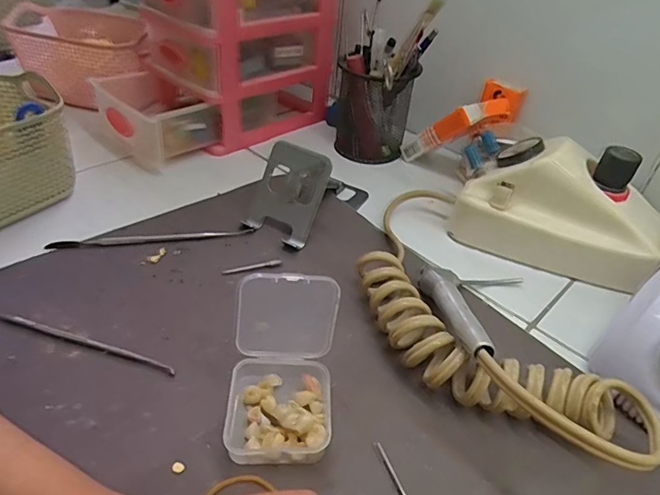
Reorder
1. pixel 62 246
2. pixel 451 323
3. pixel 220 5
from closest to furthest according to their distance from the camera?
1. pixel 451 323
2. pixel 62 246
3. pixel 220 5

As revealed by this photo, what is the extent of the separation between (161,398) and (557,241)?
0.313 meters

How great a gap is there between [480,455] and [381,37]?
361 mm

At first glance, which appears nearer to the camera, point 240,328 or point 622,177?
point 240,328

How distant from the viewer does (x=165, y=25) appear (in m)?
0.475

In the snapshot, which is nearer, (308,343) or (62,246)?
(308,343)

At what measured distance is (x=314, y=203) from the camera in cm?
38.7

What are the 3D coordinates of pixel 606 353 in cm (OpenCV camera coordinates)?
(18.0, 6.9, 30.2)

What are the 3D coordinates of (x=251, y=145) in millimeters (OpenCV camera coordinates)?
(-88, -115, 521)

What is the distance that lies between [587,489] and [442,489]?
79 millimetres

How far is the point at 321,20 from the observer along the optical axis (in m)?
0.499

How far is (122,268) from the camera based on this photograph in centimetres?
34.8

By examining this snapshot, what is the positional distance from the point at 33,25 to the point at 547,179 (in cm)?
59.4

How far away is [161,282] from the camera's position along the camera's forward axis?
34.0 centimetres

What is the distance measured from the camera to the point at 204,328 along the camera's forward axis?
0.312 metres

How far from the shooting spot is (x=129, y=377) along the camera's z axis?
27.6 cm

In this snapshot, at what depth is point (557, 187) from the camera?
1.229 feet

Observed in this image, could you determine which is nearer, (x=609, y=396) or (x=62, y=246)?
(x=609, y=396)

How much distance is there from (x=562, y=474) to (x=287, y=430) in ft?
0.500

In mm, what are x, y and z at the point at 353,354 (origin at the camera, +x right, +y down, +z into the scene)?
(15, 68, 295)

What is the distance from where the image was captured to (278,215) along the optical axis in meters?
0.399

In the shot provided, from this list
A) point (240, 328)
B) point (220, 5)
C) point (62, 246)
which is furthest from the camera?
point (220, 5)

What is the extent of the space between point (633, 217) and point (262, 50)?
0.381 m
